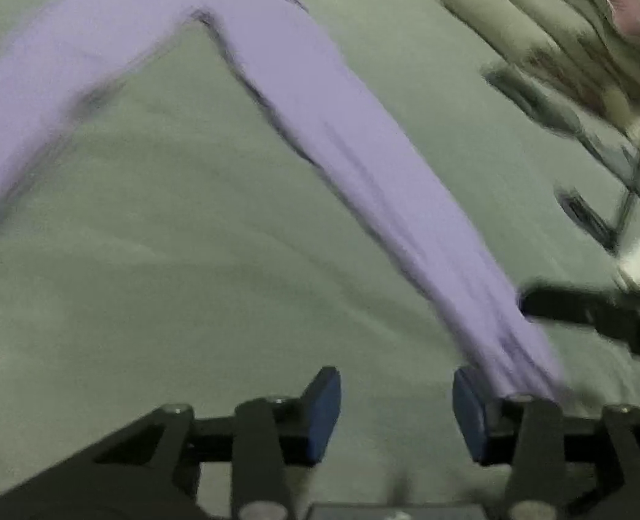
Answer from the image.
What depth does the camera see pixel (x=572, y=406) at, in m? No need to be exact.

0.24 metres

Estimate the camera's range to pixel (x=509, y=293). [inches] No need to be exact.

12 inches

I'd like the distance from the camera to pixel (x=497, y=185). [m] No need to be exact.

0.43 metres

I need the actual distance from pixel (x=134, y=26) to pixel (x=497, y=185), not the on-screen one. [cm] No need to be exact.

41 centimetres

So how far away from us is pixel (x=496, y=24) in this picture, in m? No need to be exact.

1.16 metres

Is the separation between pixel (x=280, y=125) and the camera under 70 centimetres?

Yep

